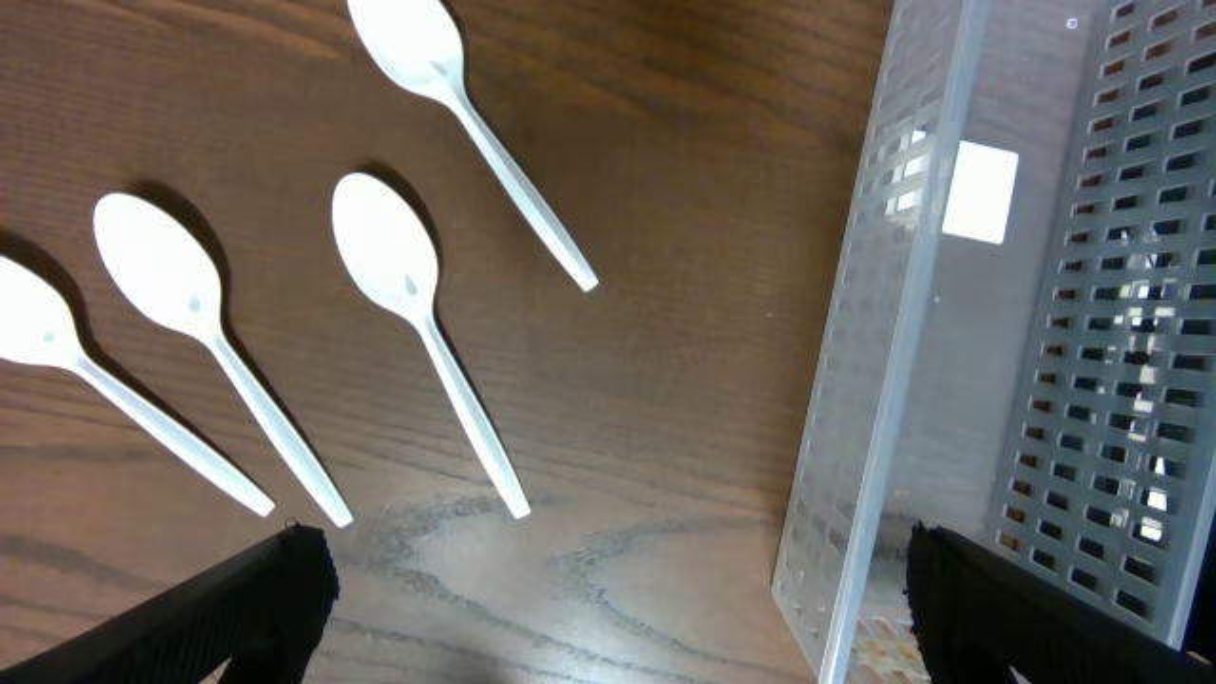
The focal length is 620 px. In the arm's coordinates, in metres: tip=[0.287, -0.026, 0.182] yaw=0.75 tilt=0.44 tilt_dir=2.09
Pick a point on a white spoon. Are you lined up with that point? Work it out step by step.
White spoon: at (411, 59)
Where the gripper would land: (564, 402)
Offset right in the picture ≈ -0.068 m
Offset up in the picture ≈ 0.149 m
Picture right, in the arm's axes = (cos(yaw), sin(yaw)) = (cos(0.75), sin(0.75)) = (0.732, 0.682)
Picture up, in the arm's axes = (-sin(yaw), cos(yaw)) = (-0.682, 0.732)
Move = offset right * picture right + offset up * picture up = -0.068 * (0.732, 0.682) + 0.149 * (-0.682, 0.732) = (-0.151, 0.063) m
Target = tip + move = (0.287, -0.026) + (-0.151, 0.063) = (0.136, 0.037) m
Length of the move = sqrt((-0.151)^2 + 0.063^2) = 0.164 m
Lined up (within 0.02 m)? 0.164 >= 0.02, so no
